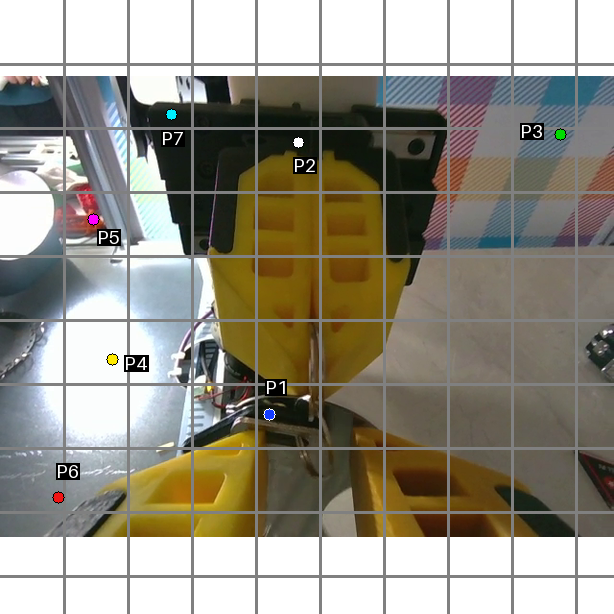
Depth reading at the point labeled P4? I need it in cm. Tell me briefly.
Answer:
I'd say 54.2 cm.
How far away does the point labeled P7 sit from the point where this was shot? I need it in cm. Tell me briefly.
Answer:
Roughly 11.7 cm.
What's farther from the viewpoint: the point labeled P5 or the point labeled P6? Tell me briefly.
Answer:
I'd go with the point labeled P5.
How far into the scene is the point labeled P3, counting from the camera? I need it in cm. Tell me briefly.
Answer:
65.5 cm from the camera.
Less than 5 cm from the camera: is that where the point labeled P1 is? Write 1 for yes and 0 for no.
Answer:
0
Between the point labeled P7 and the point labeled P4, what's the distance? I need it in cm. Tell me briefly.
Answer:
That's roughly 50.3 cm.
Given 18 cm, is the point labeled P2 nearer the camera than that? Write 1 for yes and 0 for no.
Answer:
1
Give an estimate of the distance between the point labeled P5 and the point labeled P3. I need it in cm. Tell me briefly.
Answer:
About 89.9 cm apart.
